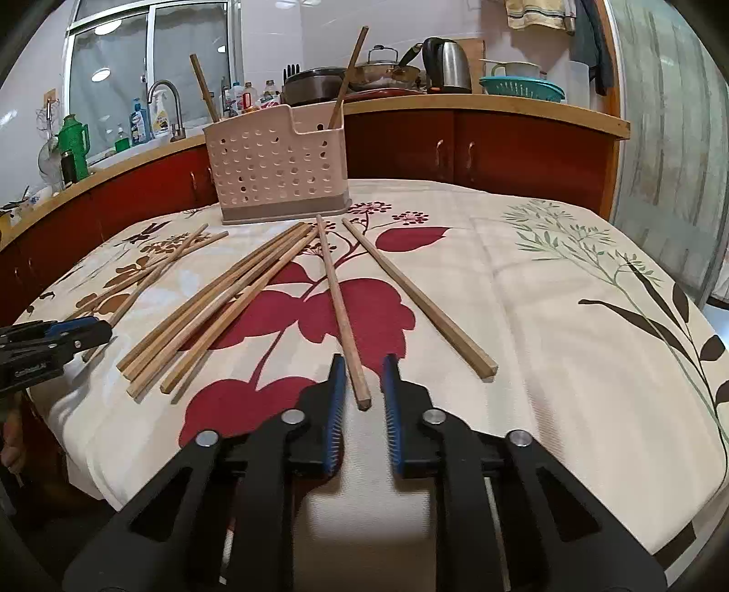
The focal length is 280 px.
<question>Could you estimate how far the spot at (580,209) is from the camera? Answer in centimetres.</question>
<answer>~35.1 centimetres</answer>
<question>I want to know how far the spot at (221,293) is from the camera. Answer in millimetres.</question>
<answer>~201 millimetres</answer>
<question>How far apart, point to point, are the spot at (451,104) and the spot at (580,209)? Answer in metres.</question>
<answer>~0.389 metres</answer>
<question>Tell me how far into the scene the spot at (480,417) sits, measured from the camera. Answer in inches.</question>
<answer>~4.1 inches</answer>
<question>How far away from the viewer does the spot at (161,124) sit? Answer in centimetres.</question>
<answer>~97.4 centimetres</answer>
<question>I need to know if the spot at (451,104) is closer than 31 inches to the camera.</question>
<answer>yes</answer>
